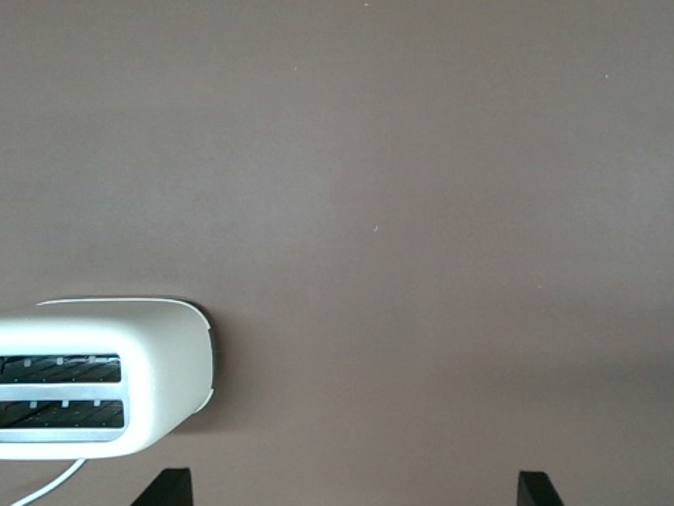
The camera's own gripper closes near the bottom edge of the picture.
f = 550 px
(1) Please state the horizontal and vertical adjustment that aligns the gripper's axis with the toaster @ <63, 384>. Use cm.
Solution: It's 28.4cm left and 4.7cm down.
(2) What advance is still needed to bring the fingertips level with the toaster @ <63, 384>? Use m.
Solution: That'd be 0.327m.
